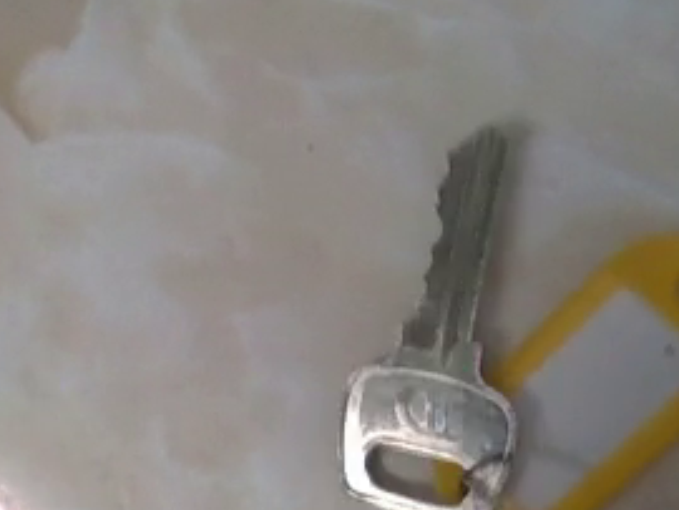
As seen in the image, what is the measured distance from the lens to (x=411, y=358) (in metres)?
0.140

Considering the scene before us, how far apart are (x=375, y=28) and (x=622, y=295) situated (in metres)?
0.050

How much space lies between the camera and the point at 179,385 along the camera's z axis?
5.80 inches

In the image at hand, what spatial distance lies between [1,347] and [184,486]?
38 millimetres

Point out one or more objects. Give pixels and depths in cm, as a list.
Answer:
- yellow-tagged key (436, 398): 13.8 cm

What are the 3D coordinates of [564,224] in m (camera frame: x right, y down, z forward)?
(0.029, -0.004, 0.136)

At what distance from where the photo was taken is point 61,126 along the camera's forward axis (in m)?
0.156

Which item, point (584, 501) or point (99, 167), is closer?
point (584, 501)

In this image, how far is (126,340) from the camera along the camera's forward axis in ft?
0.492

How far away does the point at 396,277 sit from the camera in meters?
0.141

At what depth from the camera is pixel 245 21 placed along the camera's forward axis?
0.150 meters

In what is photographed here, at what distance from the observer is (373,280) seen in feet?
0.465

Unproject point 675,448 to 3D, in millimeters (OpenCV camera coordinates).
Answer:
(43, 25, 130)

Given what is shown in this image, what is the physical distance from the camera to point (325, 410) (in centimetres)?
14.2

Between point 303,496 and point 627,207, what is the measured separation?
0.059 m

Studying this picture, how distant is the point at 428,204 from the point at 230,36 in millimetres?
39
